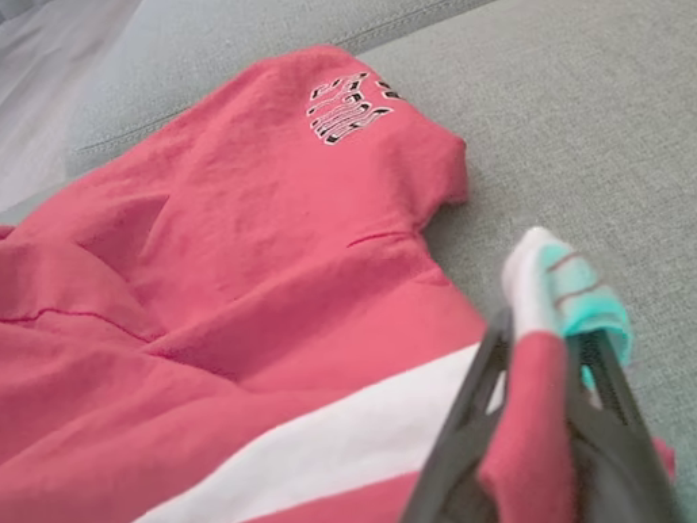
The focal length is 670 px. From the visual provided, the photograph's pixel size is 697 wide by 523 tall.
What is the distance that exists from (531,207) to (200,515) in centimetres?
13.8

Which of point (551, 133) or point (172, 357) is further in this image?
point (551, 133)

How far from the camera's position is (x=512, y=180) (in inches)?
9.18

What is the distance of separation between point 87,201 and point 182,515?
0.544 ft

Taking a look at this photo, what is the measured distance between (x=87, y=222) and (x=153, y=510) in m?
0.140

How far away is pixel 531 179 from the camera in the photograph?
0.230 metres

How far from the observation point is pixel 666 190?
196 millimetres

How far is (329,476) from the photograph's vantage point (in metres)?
0.115

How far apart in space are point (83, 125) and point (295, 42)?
0.199 meters

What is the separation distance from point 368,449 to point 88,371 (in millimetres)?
105

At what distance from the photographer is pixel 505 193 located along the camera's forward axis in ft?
0.755

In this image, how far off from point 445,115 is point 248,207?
9.9cm

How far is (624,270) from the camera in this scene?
7.13 inches

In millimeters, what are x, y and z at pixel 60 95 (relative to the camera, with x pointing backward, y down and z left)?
(-2195, -474, 797)

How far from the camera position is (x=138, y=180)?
0.281 meters

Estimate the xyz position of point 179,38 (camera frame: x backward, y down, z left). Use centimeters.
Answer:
(-66.6, -20.1, 14.6)

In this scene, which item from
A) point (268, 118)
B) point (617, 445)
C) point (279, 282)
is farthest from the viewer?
point (268, 118)

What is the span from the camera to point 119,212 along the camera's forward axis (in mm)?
259

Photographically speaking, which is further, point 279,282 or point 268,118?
point 268,118

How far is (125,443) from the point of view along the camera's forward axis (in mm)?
160

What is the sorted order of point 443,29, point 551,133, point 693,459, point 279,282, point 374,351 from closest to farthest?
point 693,459, point 374,351, point 279,282, point 551,133, point 443,29

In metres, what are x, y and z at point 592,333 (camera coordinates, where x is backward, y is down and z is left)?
(-0.088, 0.010, -0.033)
